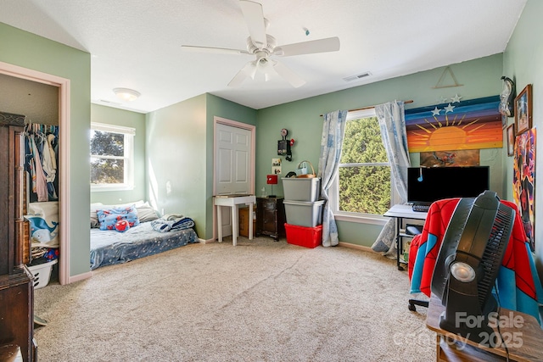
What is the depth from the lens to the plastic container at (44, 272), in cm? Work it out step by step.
Edges: (28, 268), (57, 261)
Physical size parallel to the image plane: about 29.8 cm
Apparent size = sqrt((57 - 28)^2 + (268 - 261)^2) = 30 px
Focal length: about 240 px
Distance = focal length * physical size / apparent size = 240 * 29.8 / 30 = 238.4 cm
